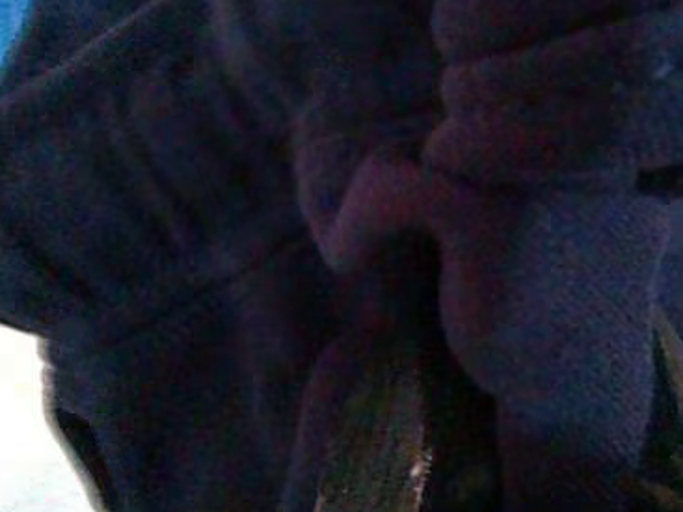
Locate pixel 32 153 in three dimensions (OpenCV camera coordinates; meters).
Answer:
(-0.044, -0.015, 0.113)

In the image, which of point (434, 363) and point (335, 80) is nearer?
point (434, 363)

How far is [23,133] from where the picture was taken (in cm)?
11.3

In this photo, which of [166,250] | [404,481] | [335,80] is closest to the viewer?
[404,481]

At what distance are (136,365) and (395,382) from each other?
6.3cm

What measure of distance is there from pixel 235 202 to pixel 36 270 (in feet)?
0.106

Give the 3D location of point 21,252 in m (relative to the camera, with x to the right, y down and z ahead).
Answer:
(-0.046, -0.001, 0.114)

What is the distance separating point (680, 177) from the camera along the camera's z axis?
60mm

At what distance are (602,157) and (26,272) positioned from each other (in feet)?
0.292

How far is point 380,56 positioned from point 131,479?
7.7 cm

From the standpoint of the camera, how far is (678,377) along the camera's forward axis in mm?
62

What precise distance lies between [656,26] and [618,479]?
36mm

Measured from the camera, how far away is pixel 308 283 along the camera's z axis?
10.4cm

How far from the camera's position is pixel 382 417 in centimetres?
6.2

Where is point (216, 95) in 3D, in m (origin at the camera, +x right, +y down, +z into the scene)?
(-0.017, -0.022, 0.104)

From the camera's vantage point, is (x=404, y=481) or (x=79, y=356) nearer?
(x=404, y=481)

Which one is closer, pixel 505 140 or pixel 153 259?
pixel 505 140

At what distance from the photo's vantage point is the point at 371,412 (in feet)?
0.206

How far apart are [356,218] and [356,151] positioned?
13mm

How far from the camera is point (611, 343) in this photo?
5.8 cm

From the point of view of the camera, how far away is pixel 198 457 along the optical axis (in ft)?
0.377

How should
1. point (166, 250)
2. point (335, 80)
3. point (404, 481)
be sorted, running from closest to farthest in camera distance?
point (404, 481), point (335, 80), point (166, 250)

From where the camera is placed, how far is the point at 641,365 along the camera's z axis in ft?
0.193
